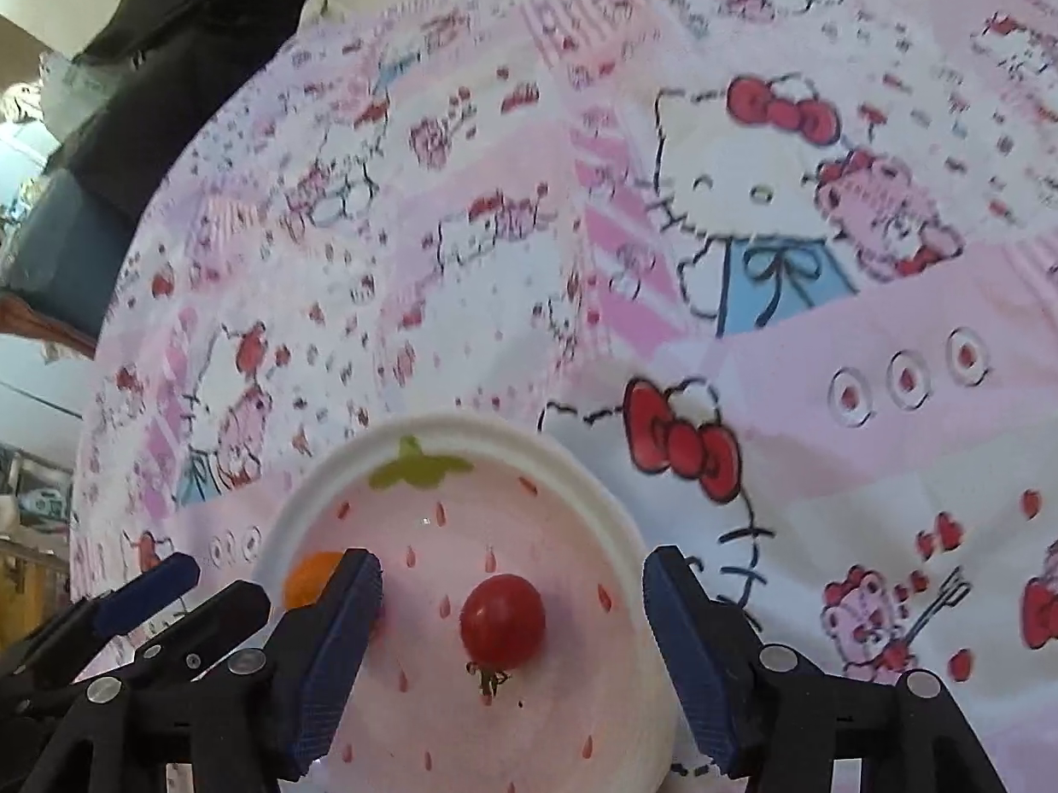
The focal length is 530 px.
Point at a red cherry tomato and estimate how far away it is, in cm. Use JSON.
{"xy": [501, 612], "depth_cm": 16.7}
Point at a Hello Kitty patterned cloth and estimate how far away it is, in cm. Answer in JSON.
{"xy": [800, 189], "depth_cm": 16.3}
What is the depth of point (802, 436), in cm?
14.2
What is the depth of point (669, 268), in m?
0.182
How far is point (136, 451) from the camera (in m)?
0.317
